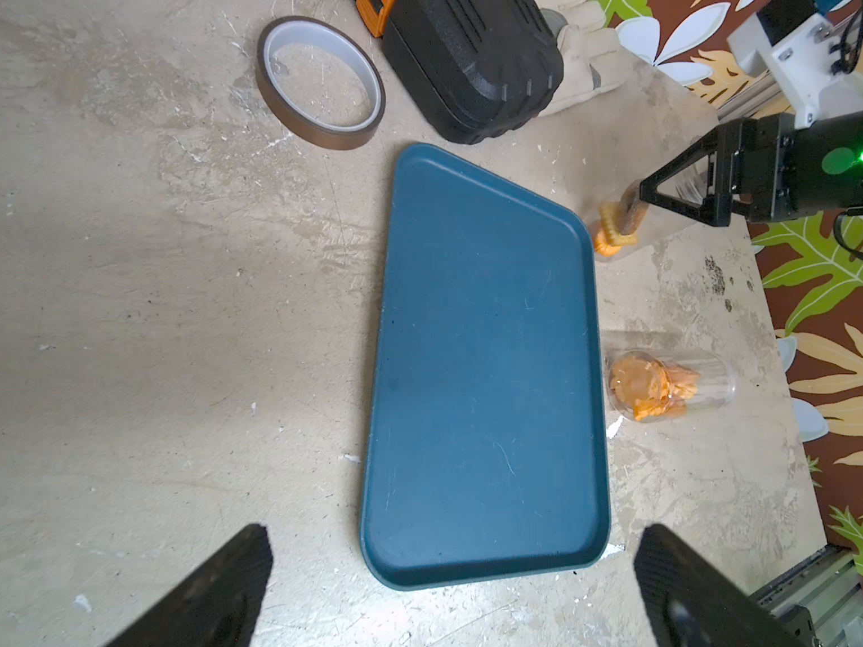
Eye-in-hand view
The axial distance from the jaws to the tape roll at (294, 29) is 27.9 cm.
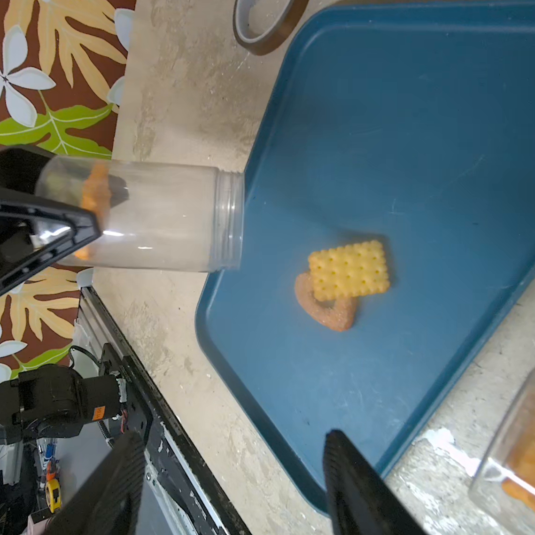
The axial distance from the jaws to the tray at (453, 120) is 13.9 cm.
